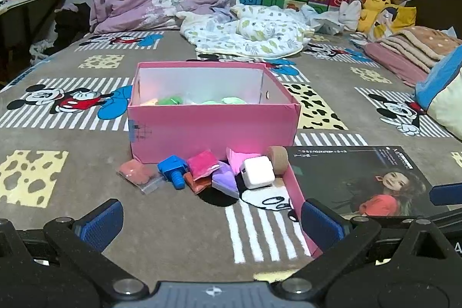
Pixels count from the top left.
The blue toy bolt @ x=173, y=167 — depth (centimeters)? I'd estimate 42.2 cm.
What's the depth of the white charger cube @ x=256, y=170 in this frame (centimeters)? About 43.3 cm.
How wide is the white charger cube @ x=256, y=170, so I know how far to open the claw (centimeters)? Around 5.0 cm across.
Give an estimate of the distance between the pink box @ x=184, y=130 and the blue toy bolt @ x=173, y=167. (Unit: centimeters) Just about 6.1 cm.
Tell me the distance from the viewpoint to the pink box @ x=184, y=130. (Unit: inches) 17.6 in from the camera.
